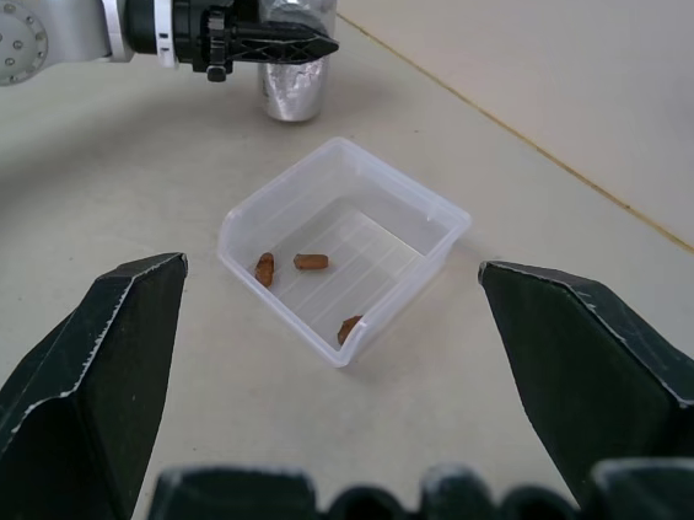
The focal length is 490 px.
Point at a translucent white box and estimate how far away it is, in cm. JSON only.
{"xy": [436, 225], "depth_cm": 28.6}
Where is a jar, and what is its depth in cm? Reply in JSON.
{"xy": [296, 87], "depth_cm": 35.1}
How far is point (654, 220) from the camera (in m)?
0.301
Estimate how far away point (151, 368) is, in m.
0.081
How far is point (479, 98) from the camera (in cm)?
38.3
